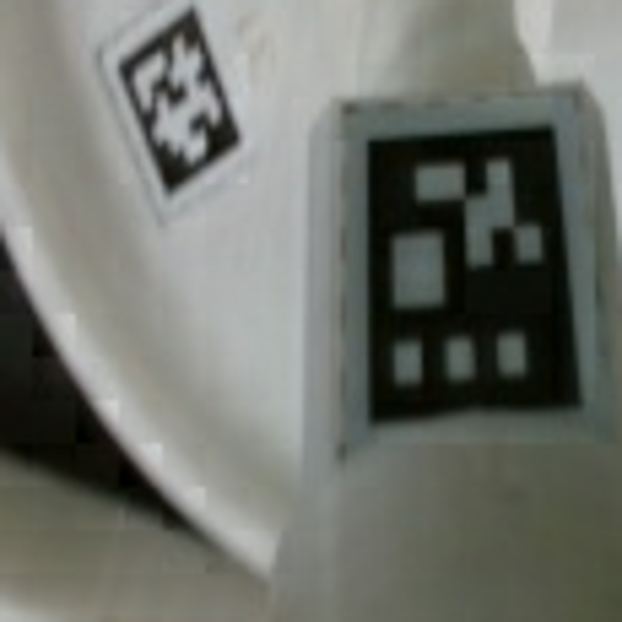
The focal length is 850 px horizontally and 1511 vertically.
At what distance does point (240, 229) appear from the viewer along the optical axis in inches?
7.95

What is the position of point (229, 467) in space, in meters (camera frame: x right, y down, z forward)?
(-0.020, 0.022, 0.216)

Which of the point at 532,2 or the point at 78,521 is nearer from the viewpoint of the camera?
the point at 532,2

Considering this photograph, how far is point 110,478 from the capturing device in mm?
229

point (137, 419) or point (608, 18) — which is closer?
point (608, 18)

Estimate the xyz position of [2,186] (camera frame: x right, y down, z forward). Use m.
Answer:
(-0.066, -0.015, 0.197)

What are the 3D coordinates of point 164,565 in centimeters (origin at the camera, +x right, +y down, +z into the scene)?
(-3.6, 3.6, 22.3)

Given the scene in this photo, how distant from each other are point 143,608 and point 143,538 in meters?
0.012

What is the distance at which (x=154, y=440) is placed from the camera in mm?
208

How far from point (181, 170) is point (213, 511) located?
0.155 feet

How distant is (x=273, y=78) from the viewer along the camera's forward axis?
7.50 inches

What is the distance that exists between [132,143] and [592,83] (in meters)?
0.102

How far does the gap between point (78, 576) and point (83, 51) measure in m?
0.072

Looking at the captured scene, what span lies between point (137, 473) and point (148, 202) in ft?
0.150

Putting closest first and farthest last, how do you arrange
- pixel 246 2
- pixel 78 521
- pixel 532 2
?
pixel 532 2 → pixel 246 2 → pixel 78 521

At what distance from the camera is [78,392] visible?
0.224 metres

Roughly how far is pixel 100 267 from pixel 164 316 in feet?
0.051

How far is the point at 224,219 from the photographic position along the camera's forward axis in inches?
7.94

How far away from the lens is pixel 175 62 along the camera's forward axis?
0.633ft

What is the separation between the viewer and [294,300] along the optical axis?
0.205 m

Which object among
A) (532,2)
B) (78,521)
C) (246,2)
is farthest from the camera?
(78,521)

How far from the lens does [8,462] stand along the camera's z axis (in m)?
0.229
